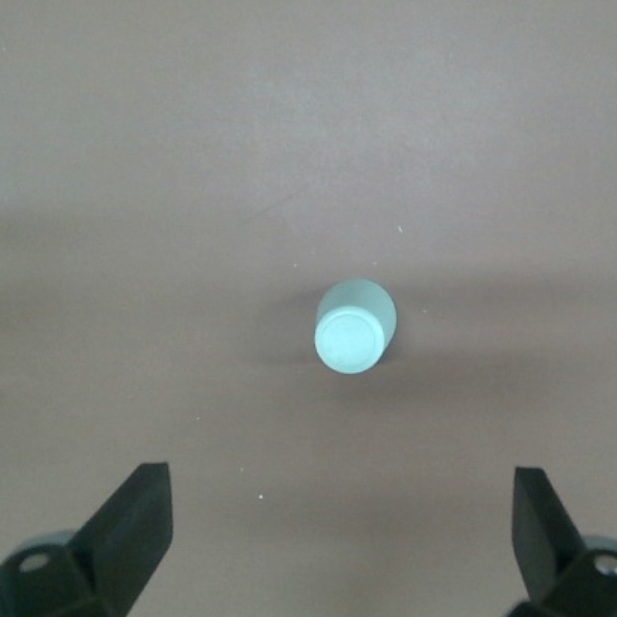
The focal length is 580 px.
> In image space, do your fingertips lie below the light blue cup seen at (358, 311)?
yes
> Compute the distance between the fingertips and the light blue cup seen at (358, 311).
30.4 centimeters
